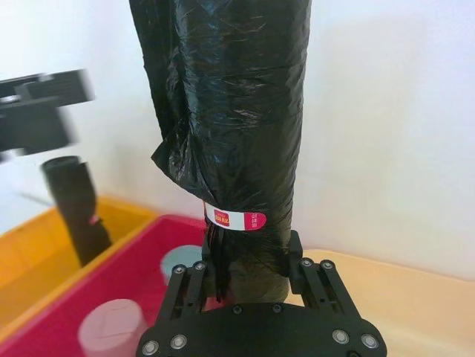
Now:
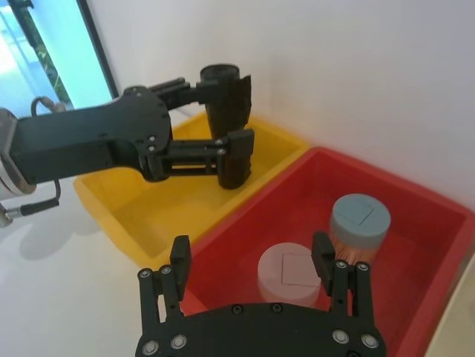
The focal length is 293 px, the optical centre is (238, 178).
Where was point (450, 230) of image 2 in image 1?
hidden
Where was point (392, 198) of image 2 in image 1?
hidden
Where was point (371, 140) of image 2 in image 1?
hidden
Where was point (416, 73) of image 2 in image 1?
hidden
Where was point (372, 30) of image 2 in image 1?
hidden
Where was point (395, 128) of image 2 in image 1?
hidden
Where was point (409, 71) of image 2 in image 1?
hidden
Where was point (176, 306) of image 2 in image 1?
on the gripper
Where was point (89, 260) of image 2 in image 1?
out of view
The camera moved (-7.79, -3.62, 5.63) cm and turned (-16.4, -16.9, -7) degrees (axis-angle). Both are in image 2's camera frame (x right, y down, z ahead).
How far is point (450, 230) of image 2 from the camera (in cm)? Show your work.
Same point in image 1: hidden, so can't triangulate
Depth by eye ≈ 29.3 cm
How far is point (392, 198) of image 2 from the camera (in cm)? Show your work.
Same point in image 1: hidden, so can't triangulate
Depth by eye ≈ 32.4 cm
